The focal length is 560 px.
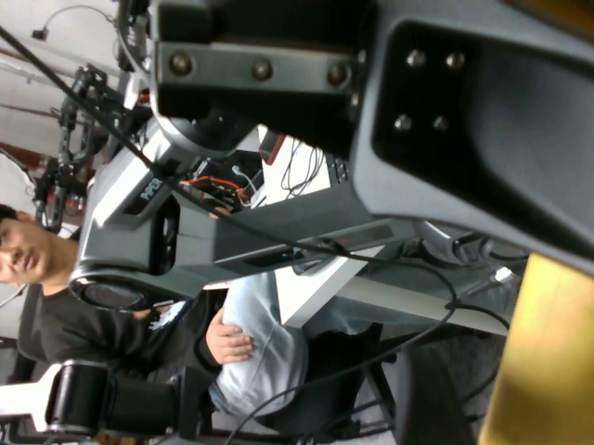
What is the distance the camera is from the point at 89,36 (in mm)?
2421

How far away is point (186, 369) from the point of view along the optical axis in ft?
2.540

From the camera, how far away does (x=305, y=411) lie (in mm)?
1257

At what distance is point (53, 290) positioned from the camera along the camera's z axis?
4.133ft

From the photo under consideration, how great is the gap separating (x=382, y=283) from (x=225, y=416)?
531 millimetres

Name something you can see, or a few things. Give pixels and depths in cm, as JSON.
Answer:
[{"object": "seated person", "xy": [56, 306], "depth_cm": 126.1}]

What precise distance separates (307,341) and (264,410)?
0.689 ft

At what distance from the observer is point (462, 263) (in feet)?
1.213

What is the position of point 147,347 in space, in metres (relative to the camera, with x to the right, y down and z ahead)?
(-0.330, 0.251, 1.259)

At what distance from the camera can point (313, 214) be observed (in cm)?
39.9

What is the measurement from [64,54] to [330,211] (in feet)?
7.834

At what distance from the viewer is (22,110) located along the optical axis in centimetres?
253.5

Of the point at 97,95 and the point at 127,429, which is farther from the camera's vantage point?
the point at 97,95

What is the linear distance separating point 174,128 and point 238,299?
768 mm

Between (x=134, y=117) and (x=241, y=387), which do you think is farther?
(x=241, y=387)

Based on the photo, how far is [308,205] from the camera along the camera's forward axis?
15.93 inches

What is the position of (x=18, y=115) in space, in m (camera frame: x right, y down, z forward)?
(-1.254, -0.541, 2.573)

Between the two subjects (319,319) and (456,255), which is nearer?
(456,255)
